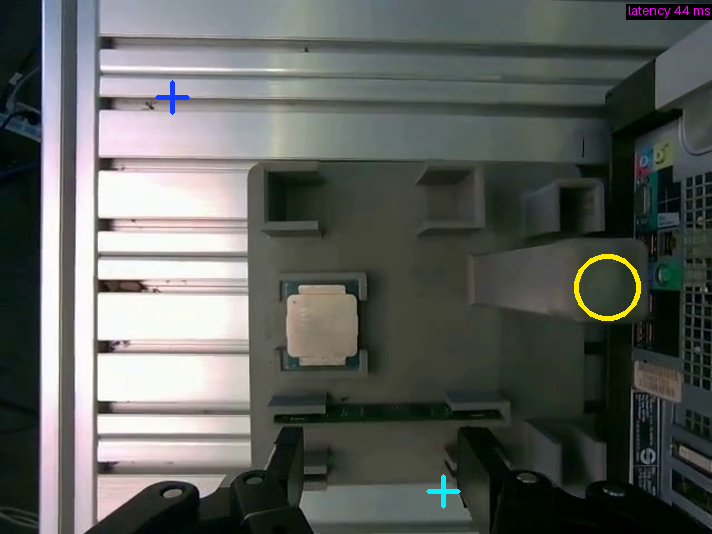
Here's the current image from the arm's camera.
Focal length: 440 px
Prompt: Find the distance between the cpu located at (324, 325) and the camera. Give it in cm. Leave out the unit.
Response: 26.7

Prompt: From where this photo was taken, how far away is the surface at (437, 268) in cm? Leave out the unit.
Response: 28.3

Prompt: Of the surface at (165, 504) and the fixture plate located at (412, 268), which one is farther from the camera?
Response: fixture plate located at (412, 268)

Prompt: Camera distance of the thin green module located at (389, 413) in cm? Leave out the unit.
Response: 27.1

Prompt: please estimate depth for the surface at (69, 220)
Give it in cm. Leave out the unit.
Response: 28.5

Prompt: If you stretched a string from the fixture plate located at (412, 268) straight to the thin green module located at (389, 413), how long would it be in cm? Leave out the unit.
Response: 9.1

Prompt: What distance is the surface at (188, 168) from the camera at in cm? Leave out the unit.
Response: 28.8

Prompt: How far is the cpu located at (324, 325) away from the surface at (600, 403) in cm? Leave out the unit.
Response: 19.1

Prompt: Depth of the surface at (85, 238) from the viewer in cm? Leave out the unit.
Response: 28.4

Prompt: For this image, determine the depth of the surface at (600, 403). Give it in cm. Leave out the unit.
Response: 29.0

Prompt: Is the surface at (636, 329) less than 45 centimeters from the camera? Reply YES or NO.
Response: YES

